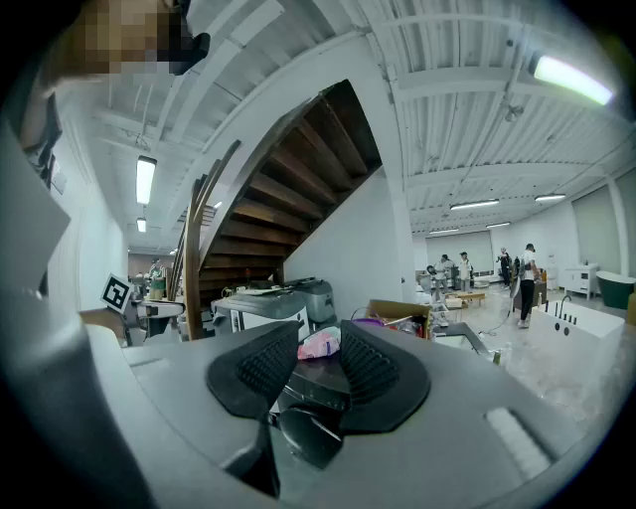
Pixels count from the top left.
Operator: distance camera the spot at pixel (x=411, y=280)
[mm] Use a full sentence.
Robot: The spot at pixel (x=411, y=280) has a depth from the camera of 1990 mm.
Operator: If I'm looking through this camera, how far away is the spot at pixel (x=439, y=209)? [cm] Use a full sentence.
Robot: The distance between the lens and the spot at pixel (x=439, y=209) is 316.2 cm.
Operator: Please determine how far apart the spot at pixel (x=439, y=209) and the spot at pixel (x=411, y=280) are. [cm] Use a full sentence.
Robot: distance from the spot at pixel (x=439, y=209) to the spot at pixel (x=411, y=280) is roughly 256.4 cm
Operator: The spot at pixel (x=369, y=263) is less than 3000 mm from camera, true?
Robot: yes
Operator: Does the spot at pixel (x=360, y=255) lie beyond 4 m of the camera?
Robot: no
